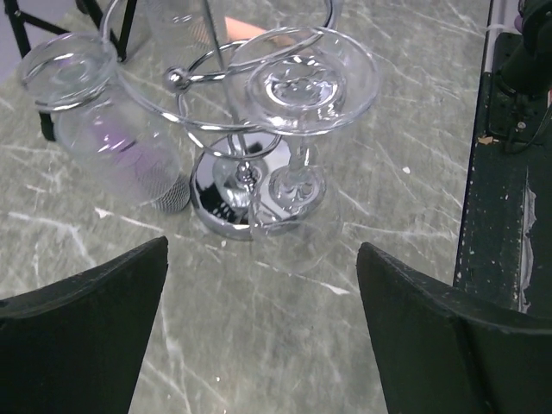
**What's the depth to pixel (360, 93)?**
~0.146 m.

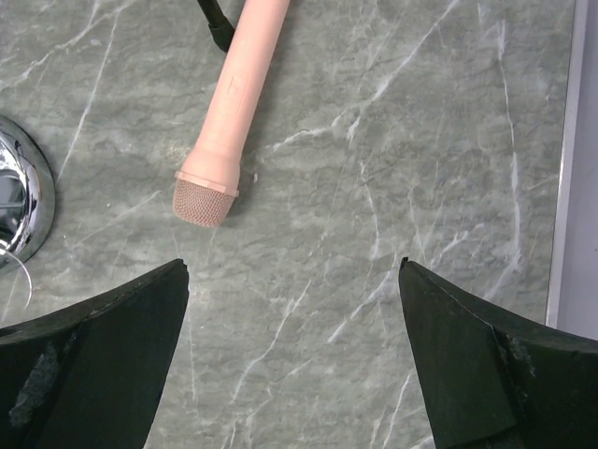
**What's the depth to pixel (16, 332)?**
~0.076 m.

